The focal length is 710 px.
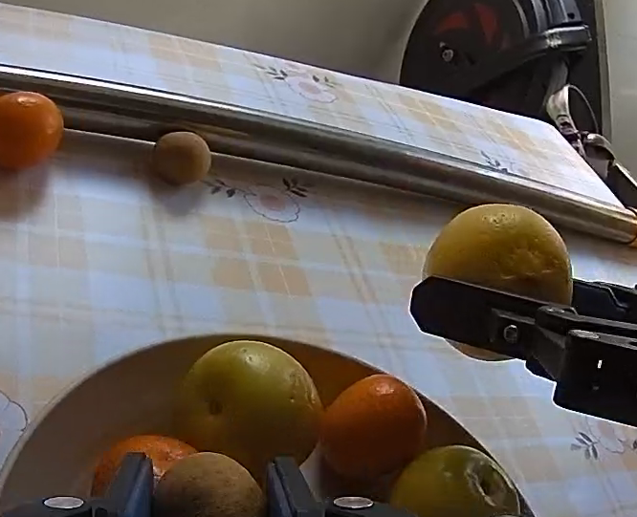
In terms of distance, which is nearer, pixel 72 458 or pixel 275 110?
pixel 72 458

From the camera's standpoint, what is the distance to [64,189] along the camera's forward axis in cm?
30.8

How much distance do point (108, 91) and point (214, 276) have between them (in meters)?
0.109

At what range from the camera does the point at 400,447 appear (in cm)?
23.8

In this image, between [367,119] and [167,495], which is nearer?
[167,495]

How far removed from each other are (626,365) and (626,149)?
1.274m

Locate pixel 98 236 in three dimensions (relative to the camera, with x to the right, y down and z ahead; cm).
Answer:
(-9.3, -1.0, 29.4)

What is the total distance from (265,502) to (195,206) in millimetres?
227

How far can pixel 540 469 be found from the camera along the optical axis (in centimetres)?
30.8

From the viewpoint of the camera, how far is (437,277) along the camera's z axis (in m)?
0.242

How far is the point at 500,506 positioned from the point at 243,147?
9.06 inches

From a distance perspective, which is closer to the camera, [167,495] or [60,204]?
[167,495]

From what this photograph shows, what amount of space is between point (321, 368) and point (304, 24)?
1411 mm

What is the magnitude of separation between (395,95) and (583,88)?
0.720m

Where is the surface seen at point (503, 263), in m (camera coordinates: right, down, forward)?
(0.066, 0.001, 0.248)

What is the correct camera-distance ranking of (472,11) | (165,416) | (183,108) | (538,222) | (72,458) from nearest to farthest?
1. (72,458)
2. (165,416)
3. (538,222)
4. (183,108)
5. (472,11)

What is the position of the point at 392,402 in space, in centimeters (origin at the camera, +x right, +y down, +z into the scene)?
(2.6, 4.9, 24.0)

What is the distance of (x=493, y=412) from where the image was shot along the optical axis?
0.323 meters

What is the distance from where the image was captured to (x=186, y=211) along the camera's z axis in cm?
33.4

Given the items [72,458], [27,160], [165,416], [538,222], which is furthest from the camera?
[27,160]

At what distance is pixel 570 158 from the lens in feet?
2.158

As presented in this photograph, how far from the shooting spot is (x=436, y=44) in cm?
144.2

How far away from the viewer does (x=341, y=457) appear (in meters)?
0.239
